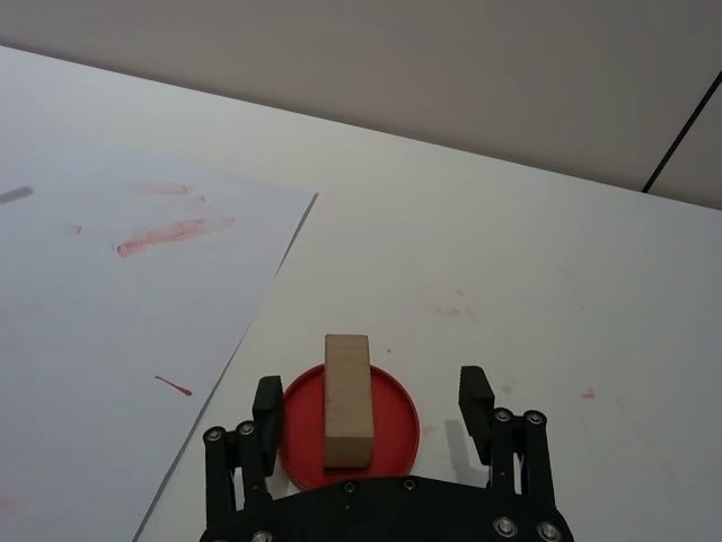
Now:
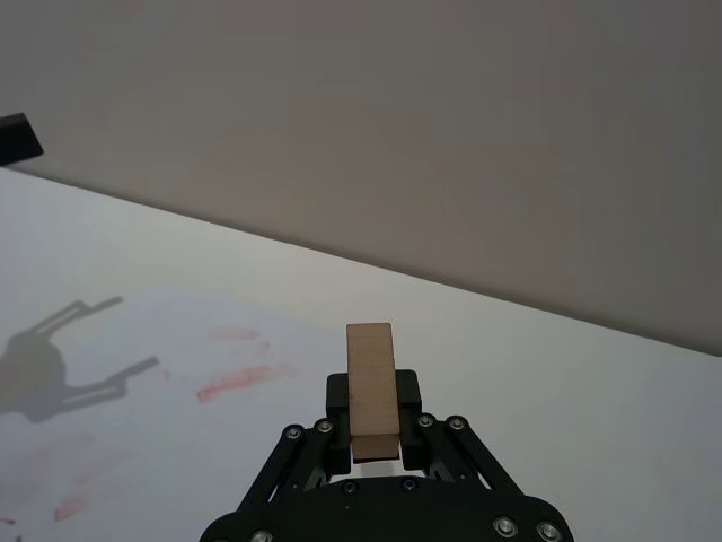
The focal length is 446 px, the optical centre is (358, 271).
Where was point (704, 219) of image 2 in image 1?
[629, 25]
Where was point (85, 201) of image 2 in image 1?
out of view
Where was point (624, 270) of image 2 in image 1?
[550, 98]
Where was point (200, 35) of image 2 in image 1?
out of view
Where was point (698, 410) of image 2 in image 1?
[612, 232]
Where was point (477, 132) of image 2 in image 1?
out of view
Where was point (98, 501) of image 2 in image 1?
out of view
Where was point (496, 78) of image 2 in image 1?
out of view
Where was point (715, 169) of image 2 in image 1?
out of view
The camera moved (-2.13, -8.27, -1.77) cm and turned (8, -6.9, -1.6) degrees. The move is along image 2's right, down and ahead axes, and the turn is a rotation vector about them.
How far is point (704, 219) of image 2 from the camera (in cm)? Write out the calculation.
Match in image 1: (629, 25)
Lens distortion: small
Corrected for the turn = (629, 25) rotated by (-8, 6.9, 1.6) degrees = (693, 93)
Shift in y = 93 - 219 = -126 px
Pixels from centre = 93 - 271 = -178 px
Depth = (focal length · move down - pixels from centre · move ahead) / shift = (446 · (-8.27) - (-178) · (-1.77)) / (-126) = (-3688.42 - 315.06) / (-126) = -4003.48 / (-126) = 31.8 cm
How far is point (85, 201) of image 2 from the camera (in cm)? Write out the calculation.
Match in image 1: out of view, so can't triangulate
Depth ≈ 50.9 cm
